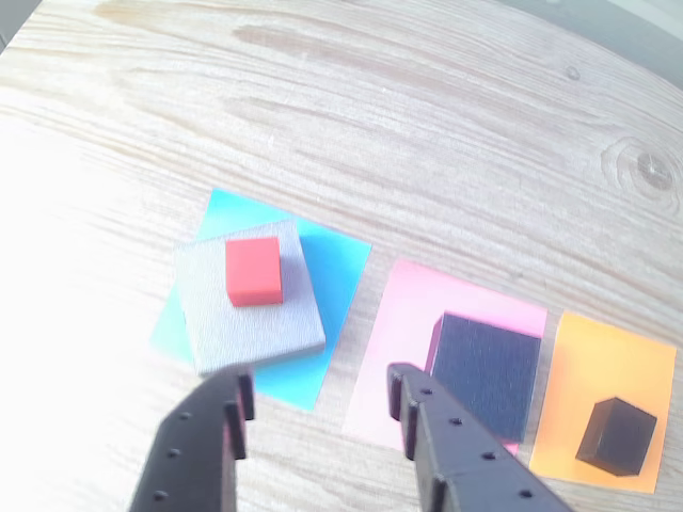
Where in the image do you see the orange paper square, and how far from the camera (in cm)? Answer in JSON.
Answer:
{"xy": [598, 358], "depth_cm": 31.5}

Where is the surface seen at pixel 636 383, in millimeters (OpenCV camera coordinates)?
(237, 110, 303)

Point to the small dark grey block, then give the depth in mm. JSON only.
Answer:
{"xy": [615, 435], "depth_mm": 269}

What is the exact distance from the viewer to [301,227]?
35.2 centimetres

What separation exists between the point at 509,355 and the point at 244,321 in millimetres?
169

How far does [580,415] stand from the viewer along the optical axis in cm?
29.7

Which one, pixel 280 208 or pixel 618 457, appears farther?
pixel 280 208

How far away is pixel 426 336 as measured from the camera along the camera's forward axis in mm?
321

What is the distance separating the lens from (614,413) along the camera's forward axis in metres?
0.276

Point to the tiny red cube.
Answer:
[255,271]

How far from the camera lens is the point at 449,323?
29.9 cm

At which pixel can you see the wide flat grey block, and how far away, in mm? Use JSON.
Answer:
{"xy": [252, 333], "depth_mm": 291}

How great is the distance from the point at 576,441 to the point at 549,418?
3.0cm

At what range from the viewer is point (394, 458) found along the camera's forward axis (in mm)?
282

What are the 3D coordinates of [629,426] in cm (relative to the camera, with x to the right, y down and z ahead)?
(21.1, 13.1, 27.0)

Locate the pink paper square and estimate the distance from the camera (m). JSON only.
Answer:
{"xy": [401, 319], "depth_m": 0.326}

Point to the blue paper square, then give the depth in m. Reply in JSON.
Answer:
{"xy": [336, 260], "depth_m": 0.341}

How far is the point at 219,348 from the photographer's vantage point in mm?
287

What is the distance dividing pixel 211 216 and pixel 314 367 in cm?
13.5

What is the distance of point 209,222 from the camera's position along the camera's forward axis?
0.353 m

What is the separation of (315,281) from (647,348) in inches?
10.68
